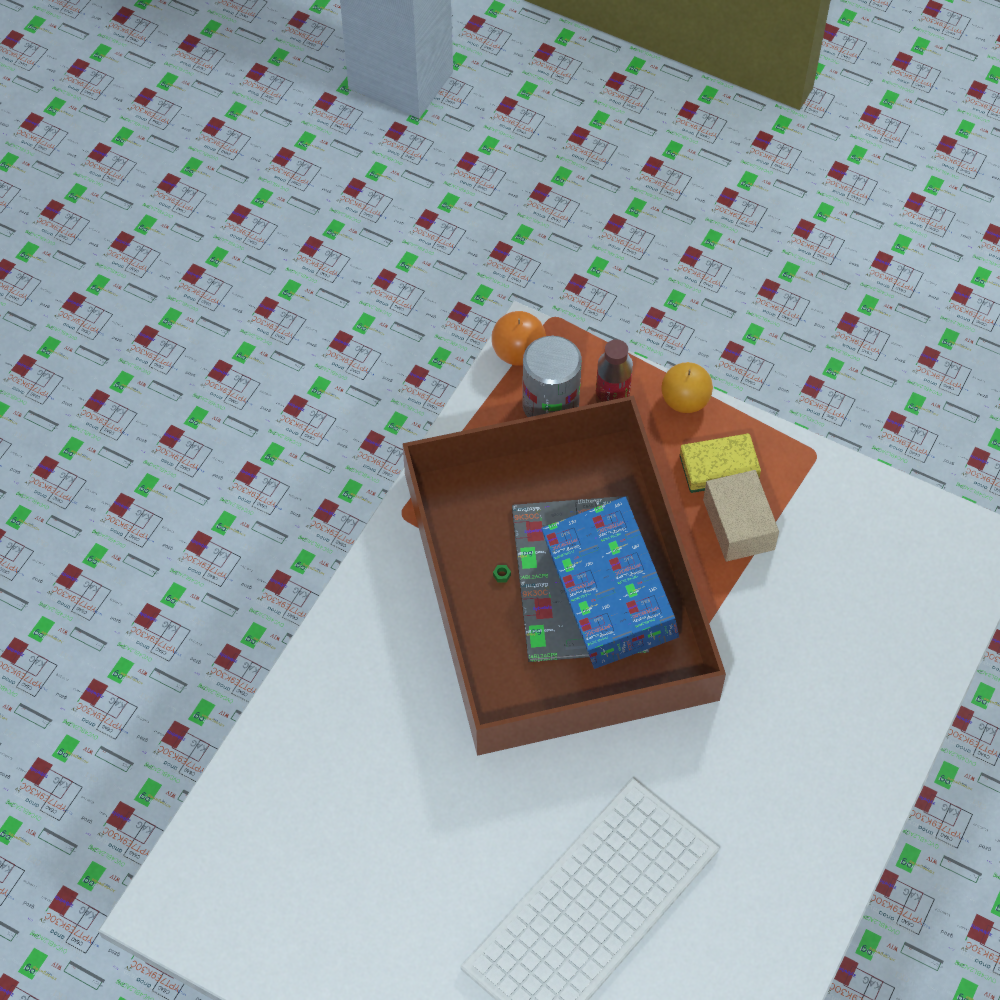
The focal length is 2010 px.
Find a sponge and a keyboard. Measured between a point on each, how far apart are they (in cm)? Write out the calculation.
Sponge: at (717, 459), depth ≈ 255.4 cm
Keyboard: at (593, 903), depth ≈ 227.3 cm
Gap across the image ≈ 53.6 cm
Depth gap = 255.4 - 227.3 = 28.1 cm
Distance = √(gap across the image² + depth gap²) = √(53.6² + 28.1²) = 60.5 cm
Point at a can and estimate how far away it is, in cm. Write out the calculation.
Location: (551, 376)
Edge pixels: (551, 412), (553, 336)
Size in pixels = √((553 - 551)² + (412 - 336)²) = 76 px
Real size ≈ 9.7 cm
Depth = focal length × real size / size in pixels = 2010 × 9.7 / 76 = 256.5 cm
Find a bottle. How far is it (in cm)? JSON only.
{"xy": [614, 372], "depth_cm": 254.8}
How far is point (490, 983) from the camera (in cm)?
222.7
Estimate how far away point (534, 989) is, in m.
2.220
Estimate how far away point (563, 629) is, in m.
2.447
